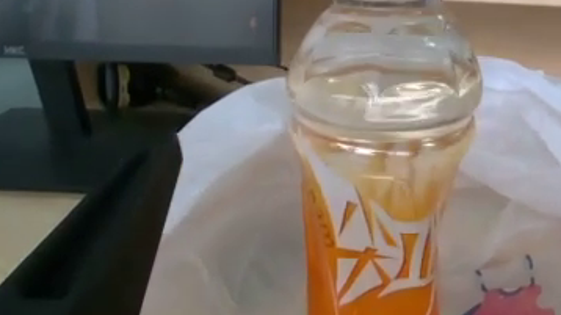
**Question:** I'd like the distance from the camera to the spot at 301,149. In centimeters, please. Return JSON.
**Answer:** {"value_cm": 16}

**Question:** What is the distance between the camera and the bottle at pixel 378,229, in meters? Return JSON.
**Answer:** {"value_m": 0.15}

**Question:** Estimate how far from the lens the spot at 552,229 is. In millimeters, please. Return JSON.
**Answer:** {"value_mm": 281}

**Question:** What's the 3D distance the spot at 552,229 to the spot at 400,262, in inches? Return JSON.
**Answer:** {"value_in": 7}

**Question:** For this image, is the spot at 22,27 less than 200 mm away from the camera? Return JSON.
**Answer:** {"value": false}

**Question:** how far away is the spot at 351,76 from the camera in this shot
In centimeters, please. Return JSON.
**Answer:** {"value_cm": 14}

